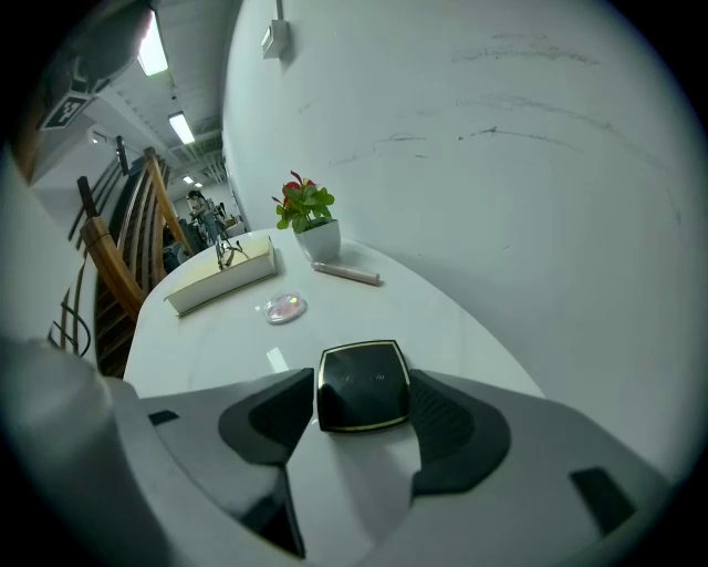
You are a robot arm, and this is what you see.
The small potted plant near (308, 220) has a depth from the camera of 248 millimetres.
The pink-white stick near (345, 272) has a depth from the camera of 248 millimetres.
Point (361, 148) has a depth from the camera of 224 millimetres.
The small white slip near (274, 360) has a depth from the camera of 152 millimetres.
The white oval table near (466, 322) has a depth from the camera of 156 millimetres.
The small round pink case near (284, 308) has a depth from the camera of 215 millimetres.
